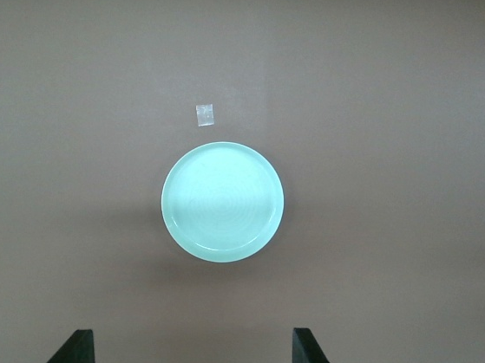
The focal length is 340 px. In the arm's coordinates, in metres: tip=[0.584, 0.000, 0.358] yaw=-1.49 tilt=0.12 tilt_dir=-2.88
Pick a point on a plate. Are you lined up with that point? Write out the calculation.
Plate: pixel (222, 194)
Going straight down, the gripper lands at: (202, 201)
Offset right in the image ~ 0.032 m
Offset up in the image ~ 0.010 m
Image right, in the arm's axes = (cos(yaw), sin(yaw)) = (cos(-1.49), sin(-1.49)) = (0.081, -0.997)
Image up, in the arm's axes = (-sin(yaw), cos(yaw)) = (0.997, 0.081)
Move = offset right * image right + offset up * image up = 0.032 * (0.081, -0.997) + 0.010 * (0.997, 0.081) = (0.013, -0.031) m
New position = tip + move = (0.584, 0.000) + (0.013, -0.031) = (0.597, -0.031) m
Length of the move = sqrt(0.013**2 + (-0.031)**2) = 0.034 m
Lined up (within 0.02 m)? 0.034 >= 0.02, so no
